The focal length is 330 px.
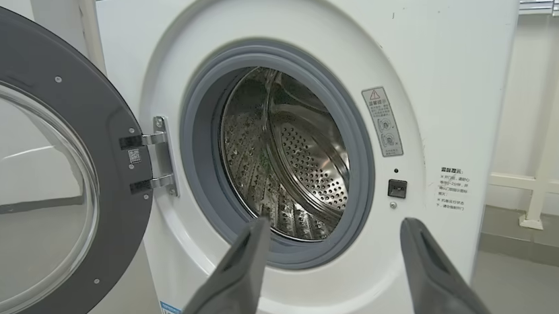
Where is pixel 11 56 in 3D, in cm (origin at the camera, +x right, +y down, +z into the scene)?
(-29.6, -11.1, 40.1)

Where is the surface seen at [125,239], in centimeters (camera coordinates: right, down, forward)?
(-22.7, 12.4, 51.6)

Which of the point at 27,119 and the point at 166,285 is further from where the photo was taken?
the point at 166,285

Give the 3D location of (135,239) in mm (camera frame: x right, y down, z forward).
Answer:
(-218, 127, 528)

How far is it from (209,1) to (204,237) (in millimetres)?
355

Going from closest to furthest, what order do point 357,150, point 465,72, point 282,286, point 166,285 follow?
point 465,72 < point 357,150 < point 282,286 < point 166,285

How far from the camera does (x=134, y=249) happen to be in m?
0.527

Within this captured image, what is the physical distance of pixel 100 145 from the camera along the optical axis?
0.477 m

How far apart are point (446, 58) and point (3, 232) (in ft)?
1.681

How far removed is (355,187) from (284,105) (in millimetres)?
367

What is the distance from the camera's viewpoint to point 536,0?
2.598ft

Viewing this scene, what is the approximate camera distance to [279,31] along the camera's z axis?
388mm

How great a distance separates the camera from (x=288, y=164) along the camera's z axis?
2.450 feet

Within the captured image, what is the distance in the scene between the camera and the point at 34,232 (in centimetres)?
42.9

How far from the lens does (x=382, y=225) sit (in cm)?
38.5

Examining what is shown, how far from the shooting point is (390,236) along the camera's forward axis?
1.256 feet

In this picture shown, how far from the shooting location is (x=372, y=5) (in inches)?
12.35

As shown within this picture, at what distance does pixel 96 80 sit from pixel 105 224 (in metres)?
0.196

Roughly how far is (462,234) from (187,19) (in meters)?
0.424

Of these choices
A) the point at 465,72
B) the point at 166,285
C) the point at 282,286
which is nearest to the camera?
the point at 465,72

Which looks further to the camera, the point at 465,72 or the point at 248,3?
the point at 248,3

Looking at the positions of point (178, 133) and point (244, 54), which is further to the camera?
point (178, 133)

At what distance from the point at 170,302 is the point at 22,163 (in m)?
0.374
